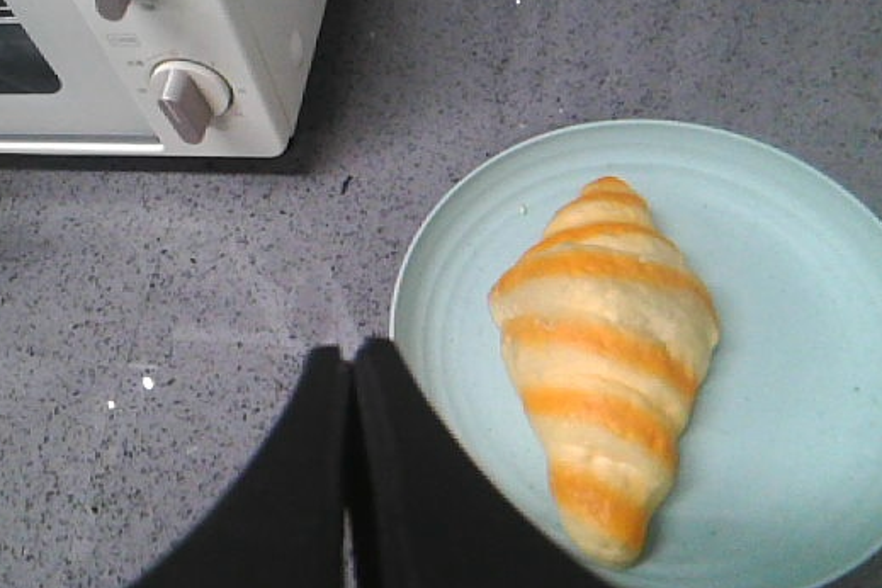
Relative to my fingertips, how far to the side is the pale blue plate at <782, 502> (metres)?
right by 0.149

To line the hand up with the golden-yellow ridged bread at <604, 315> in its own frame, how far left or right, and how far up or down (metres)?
right by 0.089; down by 0.080

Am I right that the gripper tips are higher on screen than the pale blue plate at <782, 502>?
yes

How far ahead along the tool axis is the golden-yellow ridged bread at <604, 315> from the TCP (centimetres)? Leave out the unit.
16.3

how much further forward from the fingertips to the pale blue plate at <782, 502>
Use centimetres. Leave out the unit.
13.4

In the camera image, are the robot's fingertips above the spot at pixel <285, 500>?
yes

